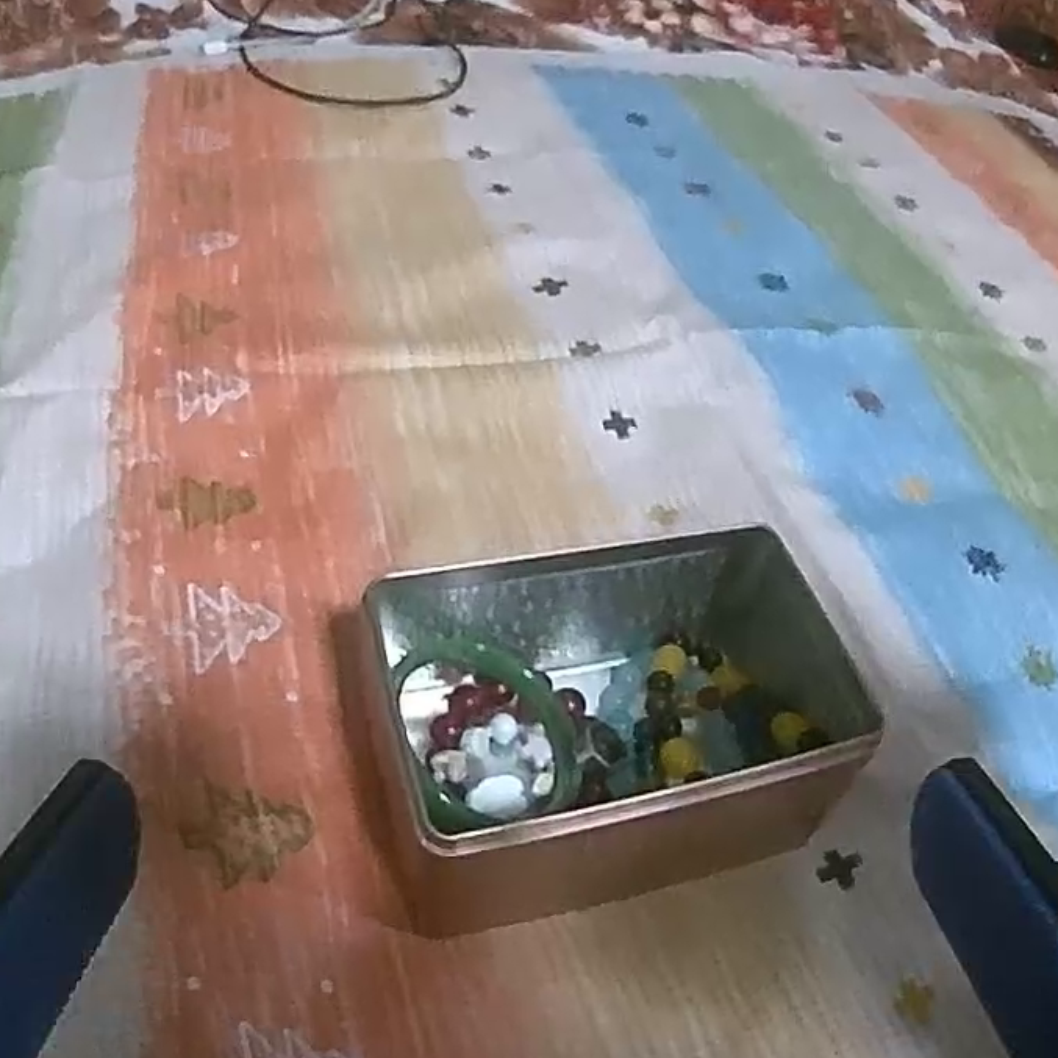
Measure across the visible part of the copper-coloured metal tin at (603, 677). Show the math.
True size ≈ 11.0 cm
Edges: (575, 550), (651, 891)
Size in the image = √((651 - 575)² + (891 - 550)²) = 349 px
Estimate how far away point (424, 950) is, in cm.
26.2
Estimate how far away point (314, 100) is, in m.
0.65
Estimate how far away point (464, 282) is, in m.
0.51
